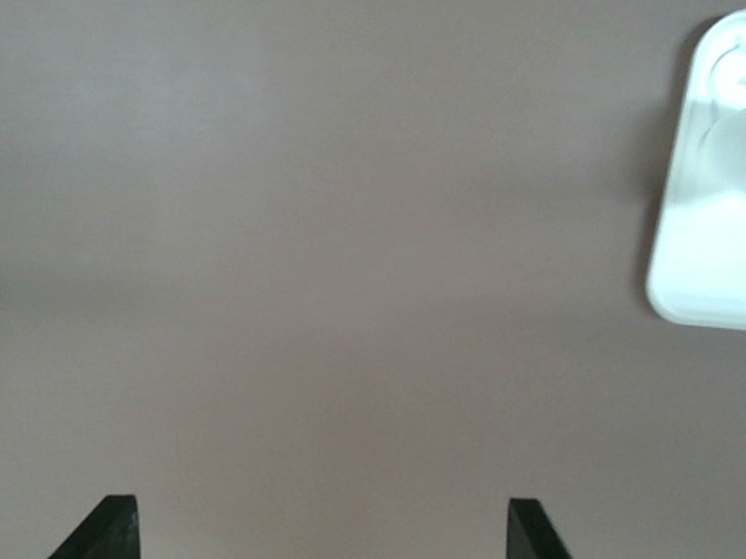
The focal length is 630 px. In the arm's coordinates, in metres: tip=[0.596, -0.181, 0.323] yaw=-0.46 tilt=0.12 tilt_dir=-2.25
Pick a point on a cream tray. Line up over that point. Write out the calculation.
Cream tray: at (743, 281)
Going straight down, the gripper lands at: (360, 287)
Gap right in the picture ≈ 0.289 m
Gap up in the picture ≈ 0.003 m
Picture right, in the arm's axes = (cos(yaw), sin(yaw)) = (cos(-0.46), sin(-0.46)) = (0.896, -0.444)
Picture up, in the arm's axes = (-sin(yaw), cos(yaw)) = (0.444, 0.896)
Move = gap right * picture right + gap up * picture up = 0.289 * (0.896, -0.444) + 0.003 * (0.444, 0.896) = (0.260, -0.126) m
New position = tip + move = (0.596, -0.181) + (0.260, -0.126) = (0.856, -0.307) m
Length of the move = sqrt(0.260^2 + (-0.126)^2) = 0.289 m
Lined up before moving (within 0.02 m)? 0.289 >= 0.02, so no
